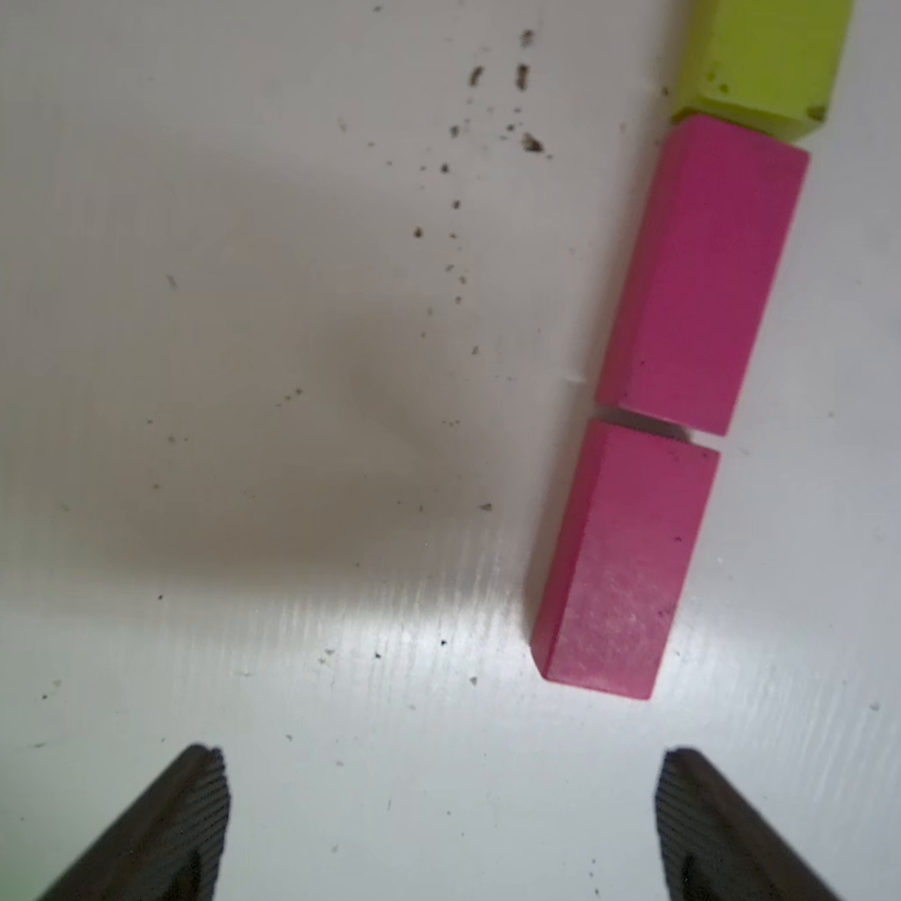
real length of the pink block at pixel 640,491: 59 millimetres
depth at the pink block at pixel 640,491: 134 millimetres
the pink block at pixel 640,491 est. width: 30 millimetres
